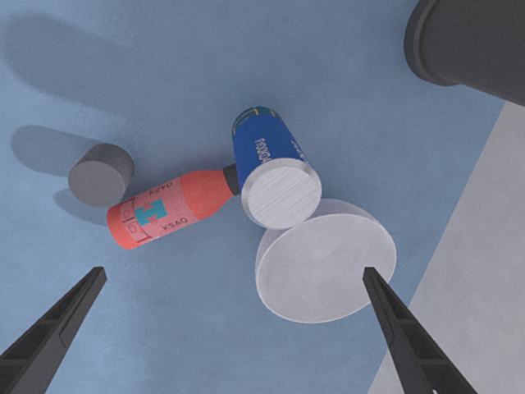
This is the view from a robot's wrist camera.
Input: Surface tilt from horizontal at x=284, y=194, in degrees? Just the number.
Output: 0
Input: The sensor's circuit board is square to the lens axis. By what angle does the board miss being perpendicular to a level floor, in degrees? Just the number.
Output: 59
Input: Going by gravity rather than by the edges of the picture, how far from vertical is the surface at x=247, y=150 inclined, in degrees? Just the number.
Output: 0
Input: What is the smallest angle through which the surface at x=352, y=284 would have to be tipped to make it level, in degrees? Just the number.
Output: 73
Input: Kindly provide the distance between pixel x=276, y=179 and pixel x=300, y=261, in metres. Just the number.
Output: 0.233
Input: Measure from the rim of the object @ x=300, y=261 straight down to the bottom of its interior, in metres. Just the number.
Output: 0.069
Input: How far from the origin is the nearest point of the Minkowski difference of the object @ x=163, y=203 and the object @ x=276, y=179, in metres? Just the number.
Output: 0.008
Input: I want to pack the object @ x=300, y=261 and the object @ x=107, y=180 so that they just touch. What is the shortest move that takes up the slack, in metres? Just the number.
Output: 0.138
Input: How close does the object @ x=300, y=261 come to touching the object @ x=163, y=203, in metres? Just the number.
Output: 0.043
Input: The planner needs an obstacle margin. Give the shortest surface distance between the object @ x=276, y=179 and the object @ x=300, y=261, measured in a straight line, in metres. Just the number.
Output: 0.043
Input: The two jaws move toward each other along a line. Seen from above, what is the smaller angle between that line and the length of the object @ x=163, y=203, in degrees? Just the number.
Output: 22
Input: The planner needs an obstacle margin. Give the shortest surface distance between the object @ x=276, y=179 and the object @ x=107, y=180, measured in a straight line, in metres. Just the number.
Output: 0.101
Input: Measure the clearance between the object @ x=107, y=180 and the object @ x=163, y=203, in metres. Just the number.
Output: 0.009
